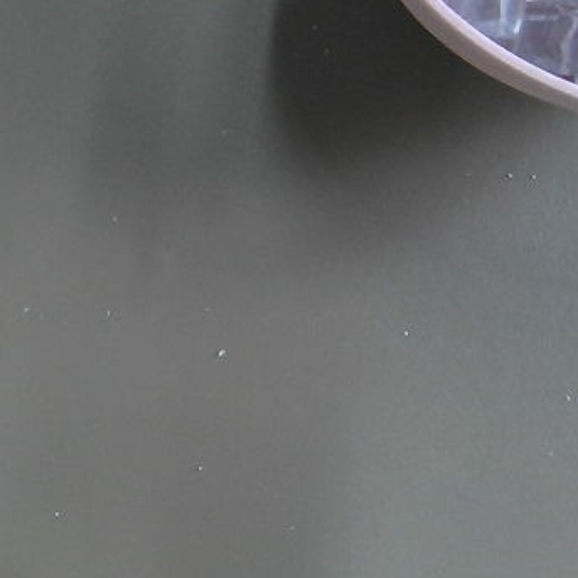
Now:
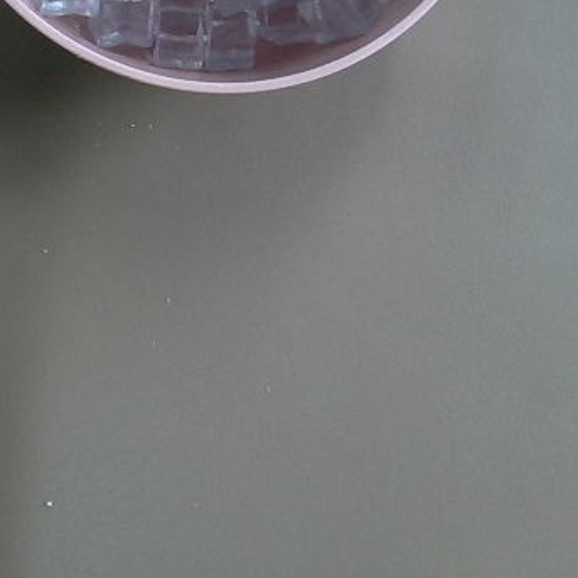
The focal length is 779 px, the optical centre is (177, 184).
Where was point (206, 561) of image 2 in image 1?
out of view
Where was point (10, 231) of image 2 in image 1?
[360, 307]
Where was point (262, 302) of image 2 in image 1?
out of view
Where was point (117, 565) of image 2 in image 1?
out of view
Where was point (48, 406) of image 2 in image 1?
[412, 527]
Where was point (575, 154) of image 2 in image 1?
out of view
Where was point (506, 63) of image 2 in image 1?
out of view
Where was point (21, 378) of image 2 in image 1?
[377, 489]
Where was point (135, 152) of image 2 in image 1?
[515, 208]
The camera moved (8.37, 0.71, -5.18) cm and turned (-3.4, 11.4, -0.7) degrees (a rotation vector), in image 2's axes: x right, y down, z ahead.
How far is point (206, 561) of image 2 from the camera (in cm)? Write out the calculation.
Same point in image 1: out of view, so can't triangulate
Depth by eye ≈ 35.3 cm
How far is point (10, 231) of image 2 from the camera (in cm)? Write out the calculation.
Same point in image 1: (360, 307)
Lens distortion: small
Without the rotation = (360, 307) rotated by (3.4, -11.4, 0.7) degrees = (200, 259)
Parallax in x = 200 − 10 = 190 px
Pixels from centre = 200 − 177 = 23 px
Depth = (focal length × move right − pixels from centre × move ahead) ÷ parallax = (779 × 8.37 − 23 × (-5.18)) ÷ 190 = (6520.23 − (-119.14)) ÷ 190 = 6639.37 ÷ 190 = 34.9 cm
